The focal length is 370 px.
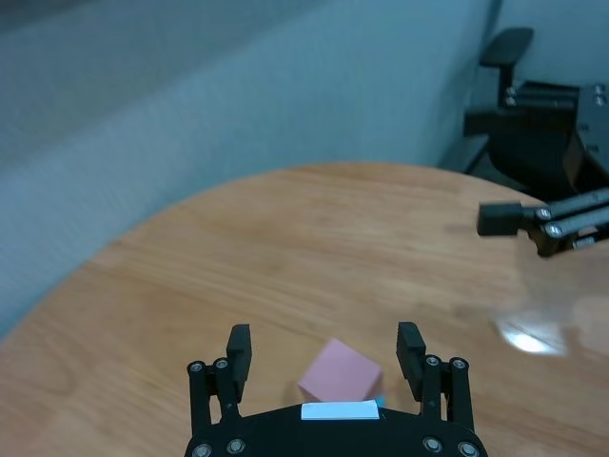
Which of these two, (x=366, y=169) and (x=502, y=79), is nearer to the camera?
(x=366, y=169)

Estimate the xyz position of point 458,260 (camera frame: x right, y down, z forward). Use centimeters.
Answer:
(13.7, 2.4, 32.2)

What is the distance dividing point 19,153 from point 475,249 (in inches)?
16.04

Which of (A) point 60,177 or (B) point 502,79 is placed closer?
(A) point 60,177

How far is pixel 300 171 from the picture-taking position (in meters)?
0.448

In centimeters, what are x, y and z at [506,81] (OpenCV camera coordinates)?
(56.9, -41.6, 101.9)

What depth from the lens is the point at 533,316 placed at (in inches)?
10.87

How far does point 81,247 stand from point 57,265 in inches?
1.11

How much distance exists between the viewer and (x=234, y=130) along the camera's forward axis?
49.9cm

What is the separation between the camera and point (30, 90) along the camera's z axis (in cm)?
31.2

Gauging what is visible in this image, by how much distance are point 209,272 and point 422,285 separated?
19.6 cm

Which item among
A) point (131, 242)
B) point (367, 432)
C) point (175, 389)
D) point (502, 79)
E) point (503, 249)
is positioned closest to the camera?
point (367, 432)

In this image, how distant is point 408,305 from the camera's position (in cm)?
30.1

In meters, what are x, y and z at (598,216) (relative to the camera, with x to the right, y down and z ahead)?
(0.130, -0.007, 0.162)

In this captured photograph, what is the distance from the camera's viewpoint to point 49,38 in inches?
12.14

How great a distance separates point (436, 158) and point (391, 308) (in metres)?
0.984

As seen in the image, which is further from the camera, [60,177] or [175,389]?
[60,177]

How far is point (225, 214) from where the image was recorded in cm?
41.7

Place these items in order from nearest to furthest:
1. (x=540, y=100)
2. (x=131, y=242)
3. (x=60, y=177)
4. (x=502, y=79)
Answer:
1. (x=540, y=100)
2. (x=60, y=177)
3. (x=131, y=242)
4. (x=502, y=79)

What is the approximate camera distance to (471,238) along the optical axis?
0.336 metres

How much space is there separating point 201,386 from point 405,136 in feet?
2.969

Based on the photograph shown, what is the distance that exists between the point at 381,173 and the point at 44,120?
0.332 m

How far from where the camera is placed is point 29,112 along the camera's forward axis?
1.038 ft
